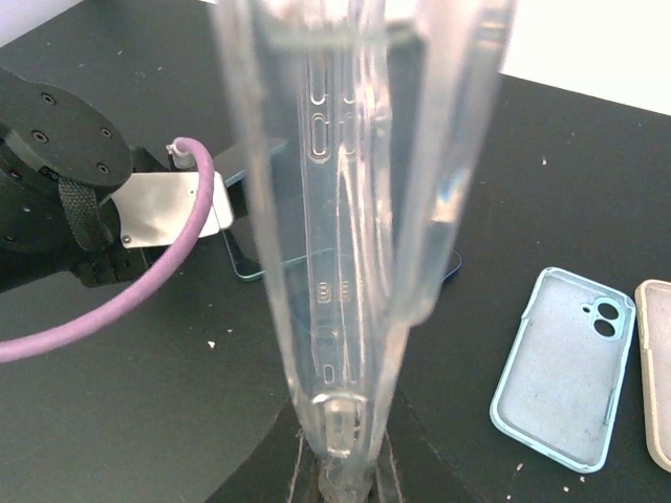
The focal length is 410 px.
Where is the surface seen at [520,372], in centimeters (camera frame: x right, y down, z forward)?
(14.4, 9.1, 31.0)

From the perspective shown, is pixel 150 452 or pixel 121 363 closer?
pixel 150 452

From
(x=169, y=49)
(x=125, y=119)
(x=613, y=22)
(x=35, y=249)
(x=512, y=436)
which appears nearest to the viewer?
(x=35, y=249)

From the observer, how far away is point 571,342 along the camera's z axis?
32.2 cm

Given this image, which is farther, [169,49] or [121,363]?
[169,49]

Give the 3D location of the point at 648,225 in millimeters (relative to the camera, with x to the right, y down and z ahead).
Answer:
(301, -26, 385)

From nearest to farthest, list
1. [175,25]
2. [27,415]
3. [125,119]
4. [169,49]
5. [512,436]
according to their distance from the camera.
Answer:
[512,436] → [27,415] → [125,119] → [169,49] → [175,25]

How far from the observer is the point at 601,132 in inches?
18.08

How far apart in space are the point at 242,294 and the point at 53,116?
8.34 inches

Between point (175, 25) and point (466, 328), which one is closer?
point (466, 328)

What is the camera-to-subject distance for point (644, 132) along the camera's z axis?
17.97 inches

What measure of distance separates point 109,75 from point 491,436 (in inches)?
24.80

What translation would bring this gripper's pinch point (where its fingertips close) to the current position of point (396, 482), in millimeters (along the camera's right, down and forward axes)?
(6, -4, -43)

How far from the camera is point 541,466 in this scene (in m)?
0.28

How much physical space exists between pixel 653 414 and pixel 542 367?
7.5 centimetres

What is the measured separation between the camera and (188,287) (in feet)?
1.21

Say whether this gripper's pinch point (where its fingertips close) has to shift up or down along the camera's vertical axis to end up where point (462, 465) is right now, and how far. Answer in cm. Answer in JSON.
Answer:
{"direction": "down", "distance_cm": 11.3}

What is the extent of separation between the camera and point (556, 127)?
467 mm

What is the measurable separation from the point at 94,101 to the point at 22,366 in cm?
36.0

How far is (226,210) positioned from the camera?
0.889 ft

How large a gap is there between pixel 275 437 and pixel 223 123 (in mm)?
487

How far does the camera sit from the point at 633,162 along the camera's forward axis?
431 mm

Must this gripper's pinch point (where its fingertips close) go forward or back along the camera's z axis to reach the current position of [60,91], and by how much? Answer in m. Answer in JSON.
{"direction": "forward", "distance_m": 0.095}

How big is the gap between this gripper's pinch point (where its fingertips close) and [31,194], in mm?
158

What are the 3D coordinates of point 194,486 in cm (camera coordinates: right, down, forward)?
(-9.4, 16.1, 28.0)

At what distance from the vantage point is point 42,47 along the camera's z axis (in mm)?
618

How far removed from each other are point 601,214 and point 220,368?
14.94 inches
